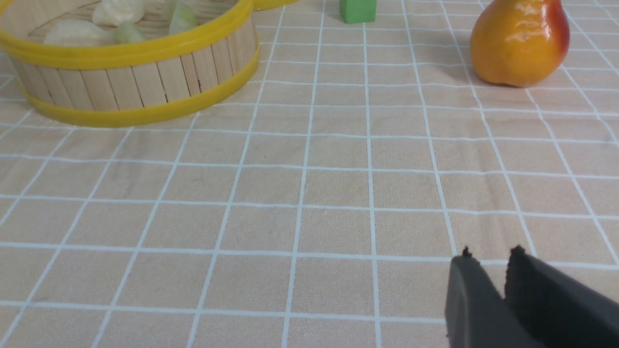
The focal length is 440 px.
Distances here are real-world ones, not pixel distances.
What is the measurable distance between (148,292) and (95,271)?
4.0 cm

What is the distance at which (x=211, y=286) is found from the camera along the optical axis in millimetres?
256

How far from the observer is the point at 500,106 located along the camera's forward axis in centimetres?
38.0

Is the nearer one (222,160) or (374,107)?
(222,160)

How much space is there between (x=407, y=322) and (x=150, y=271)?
6.03 inches

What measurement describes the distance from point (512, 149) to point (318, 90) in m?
0.17

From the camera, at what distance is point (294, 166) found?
0.33 m

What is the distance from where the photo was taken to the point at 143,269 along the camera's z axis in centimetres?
26.7

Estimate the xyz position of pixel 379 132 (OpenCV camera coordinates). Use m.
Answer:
(0.057, -0.040, 0.359)

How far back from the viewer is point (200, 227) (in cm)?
29.0

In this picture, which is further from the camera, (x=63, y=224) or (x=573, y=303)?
(x=63, y=224)

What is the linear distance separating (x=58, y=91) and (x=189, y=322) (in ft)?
0.78

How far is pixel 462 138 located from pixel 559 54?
12.2 centimetres

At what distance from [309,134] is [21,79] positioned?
0.25m

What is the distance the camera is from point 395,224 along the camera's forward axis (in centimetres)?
28.6

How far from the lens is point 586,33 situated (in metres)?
0.47

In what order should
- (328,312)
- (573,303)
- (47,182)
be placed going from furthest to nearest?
1. (47,182)
2. (328,312)
3. (573,303)

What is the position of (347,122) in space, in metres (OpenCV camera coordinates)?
(0.032, -0.049, 0.371)

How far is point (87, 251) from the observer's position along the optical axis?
279 millimetres

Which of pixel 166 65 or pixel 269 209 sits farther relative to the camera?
pixel 166 65

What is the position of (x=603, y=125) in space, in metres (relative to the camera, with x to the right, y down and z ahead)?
(0.237, -0.044, 0.354)

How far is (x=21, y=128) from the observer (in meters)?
0.38

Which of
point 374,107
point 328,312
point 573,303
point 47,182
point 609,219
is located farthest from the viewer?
point 374,107
